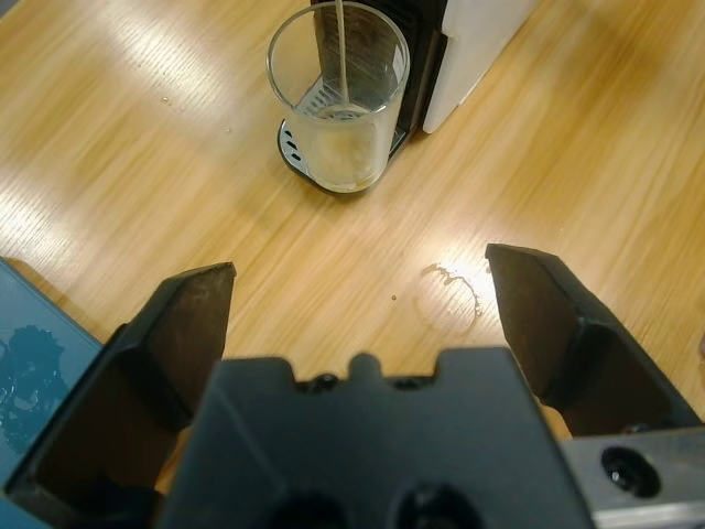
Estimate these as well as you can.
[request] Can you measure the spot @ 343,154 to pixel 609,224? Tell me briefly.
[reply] Straight line: 22.7 cm.
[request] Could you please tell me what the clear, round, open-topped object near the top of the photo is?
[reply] It is a clear drinking glass.
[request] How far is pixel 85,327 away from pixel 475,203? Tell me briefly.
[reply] Just about 32.1 cm.
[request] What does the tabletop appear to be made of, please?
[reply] It appears to be made of wood, or a wood-grain laminate.
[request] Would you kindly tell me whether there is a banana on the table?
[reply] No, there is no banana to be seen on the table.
